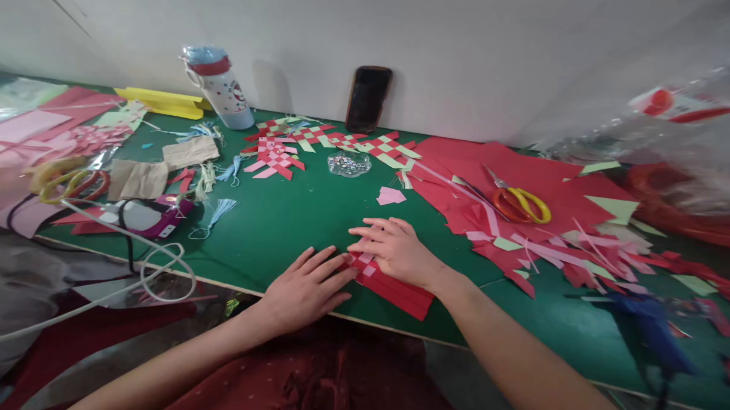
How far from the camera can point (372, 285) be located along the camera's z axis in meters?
0.30

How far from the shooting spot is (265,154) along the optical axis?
406 mm

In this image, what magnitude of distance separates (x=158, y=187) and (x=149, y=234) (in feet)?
0.48

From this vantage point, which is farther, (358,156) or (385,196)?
(358,156)

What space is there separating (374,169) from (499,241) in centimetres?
29.4

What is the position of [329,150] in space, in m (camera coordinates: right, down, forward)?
(-0.088, -0.175, 0.448)

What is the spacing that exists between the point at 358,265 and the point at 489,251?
0.761 ft

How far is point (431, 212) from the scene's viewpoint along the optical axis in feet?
1.31

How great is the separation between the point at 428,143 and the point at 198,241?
1.933 feet

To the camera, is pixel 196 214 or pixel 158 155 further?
pixel 158 155

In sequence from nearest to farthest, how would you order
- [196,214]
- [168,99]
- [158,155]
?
1. [196,214]
2. [158,155]
3. [168,99]

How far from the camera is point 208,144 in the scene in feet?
1.29

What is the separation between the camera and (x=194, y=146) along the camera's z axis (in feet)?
1.26

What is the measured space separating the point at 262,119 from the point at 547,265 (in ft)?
2.49

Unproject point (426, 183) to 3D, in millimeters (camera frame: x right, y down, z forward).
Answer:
(128, -62, 439)

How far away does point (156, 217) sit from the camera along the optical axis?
10.10 inches

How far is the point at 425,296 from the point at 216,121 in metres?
0.71

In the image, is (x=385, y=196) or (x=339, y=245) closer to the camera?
(x=339, y=245)

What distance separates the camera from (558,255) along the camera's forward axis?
40.2 centimetres

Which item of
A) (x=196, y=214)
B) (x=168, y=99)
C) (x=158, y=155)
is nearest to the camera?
(x=196, y=214)

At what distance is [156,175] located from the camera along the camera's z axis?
1.043ft

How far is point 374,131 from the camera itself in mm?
507

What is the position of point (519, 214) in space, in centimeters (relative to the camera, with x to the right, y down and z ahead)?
(29.0, 2.4, 42.8)
